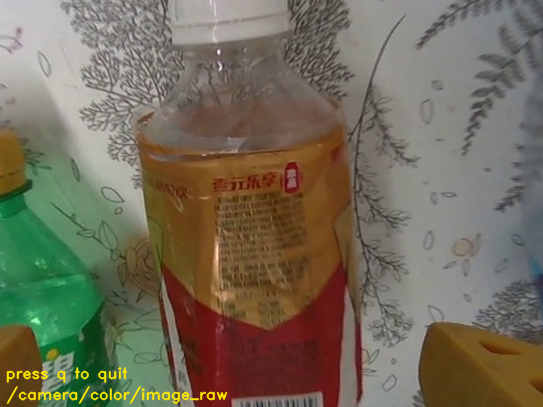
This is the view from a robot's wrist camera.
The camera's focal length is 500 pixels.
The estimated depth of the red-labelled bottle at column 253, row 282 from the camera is one hundred twenty-five millimetres.
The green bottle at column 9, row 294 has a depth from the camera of one hundred forty-one millimetres.
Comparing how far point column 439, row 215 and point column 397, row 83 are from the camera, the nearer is point column 397, row 83.
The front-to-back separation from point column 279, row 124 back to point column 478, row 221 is seventy-nine millimetres.
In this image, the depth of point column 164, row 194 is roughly one hundred twenty-three millimetres.
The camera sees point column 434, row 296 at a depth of two hundred ten millimetres.
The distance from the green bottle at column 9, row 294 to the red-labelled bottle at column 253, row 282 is seventy-three millimetres.
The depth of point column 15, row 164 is one hundred forty-two millimetres.
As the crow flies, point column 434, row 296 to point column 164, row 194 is one hundred thirty-two millimetres.
